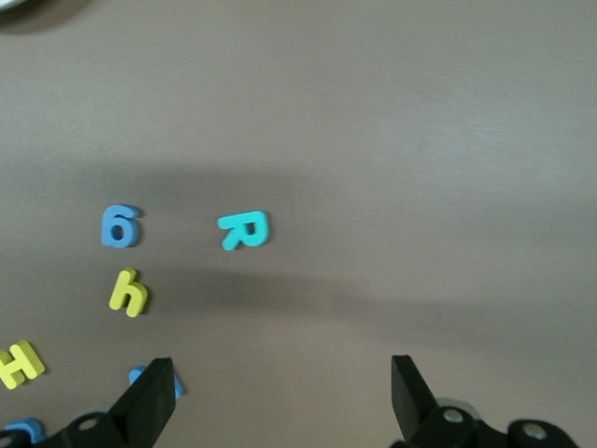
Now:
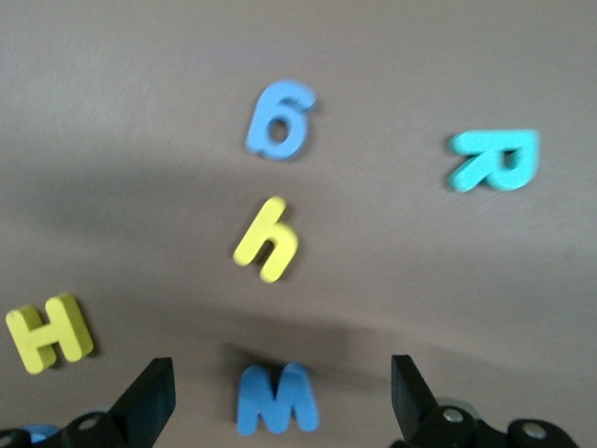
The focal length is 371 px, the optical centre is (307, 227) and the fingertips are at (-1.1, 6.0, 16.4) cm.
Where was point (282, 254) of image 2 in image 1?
[135, 300]
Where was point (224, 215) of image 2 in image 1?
[101, 282]
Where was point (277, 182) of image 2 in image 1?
[126, 260]
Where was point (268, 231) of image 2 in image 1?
[125, 288]
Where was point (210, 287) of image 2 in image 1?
[102, 324]
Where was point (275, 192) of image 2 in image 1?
[127, 266]
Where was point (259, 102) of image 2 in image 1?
[103, 219]
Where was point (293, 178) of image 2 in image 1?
[135, 256]
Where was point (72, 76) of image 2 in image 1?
out of view
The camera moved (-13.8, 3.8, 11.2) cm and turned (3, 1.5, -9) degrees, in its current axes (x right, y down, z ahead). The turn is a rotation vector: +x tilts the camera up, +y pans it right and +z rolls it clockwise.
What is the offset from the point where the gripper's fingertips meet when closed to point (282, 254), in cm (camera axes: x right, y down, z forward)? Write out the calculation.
Match in image 1: (135, 300)
Lens distortion: small
Without the rotation = (135, 300) rotated by (-3, -1.5, 9) degrees = (110, 292)
Parallax in x = 110 - 282 = -172 px
Pixels from centre = 110 - 307 = -197 px
Depth = (focal length × move right - pixels from centre × move ahead) / parallax = (371 × (-13.8) - (-197) × 11.2) / (-172) = (-5119.8 - (-2206.4)) / (-172) = -2913.4 / (-172) = 16.9 cm
Right of the camera = (x - centre x) × depth / focal length = (282 - 307) × 16.9 / 371 = -1.1 cm
Down from the camera = (y - centre y) × depth / focal length = (254 - 227) × 16.9 / 371 = 1.2 cm
Offset = (right, down, depth) - fingertips = (-1.1, 1.2, 16.9) - (-1.1, 6.0, 16.4) = (0.0, -4.8, 0.5) cm
Is that point where the fingertips would close? no
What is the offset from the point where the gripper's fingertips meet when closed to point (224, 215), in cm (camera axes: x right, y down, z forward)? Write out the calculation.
Match in image 1: (101, 282)
Lens distortion: small
Without the rotation = (101, 282) rotated by (-3, -1.5, 9) degrees = (79, 268)
Parallax in x = 79 - 224 = -145 px
Pixels from centre = 79 - 307 = -228 px
Depth = (focal length × move right - pixels from centre × move ahead) / parallax = (371 × (-13.8) - (-228) × 11.2) / (-145) = (-5119.8 - (-2553.6)) / (-145) = -2566.2 / (-145) = 17.7 cm
Right of the camera = (x - centre x) × depth / focal length = (224 - 307) × 17.7 / 371 = -4.0 cm
Down from the camera = (y - centre y) × depth / focal length = (215 - 227) × 17.7 / 371 = -0.6 cm
Offset = (right, down, depth) - fingertips = (-4.0, -0.6, 17.7) - (-1.1, 6.0, 16.4) = (-2.9, -6.6, 1.3) cm
Is that point where the fingertips would close? no
